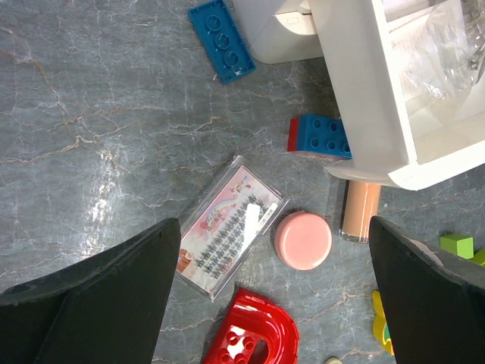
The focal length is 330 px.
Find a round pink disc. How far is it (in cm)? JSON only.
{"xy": [304, 234], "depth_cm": 30.7}
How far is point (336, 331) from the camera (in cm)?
34.6
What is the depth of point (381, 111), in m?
0.180
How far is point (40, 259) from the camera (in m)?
0.249
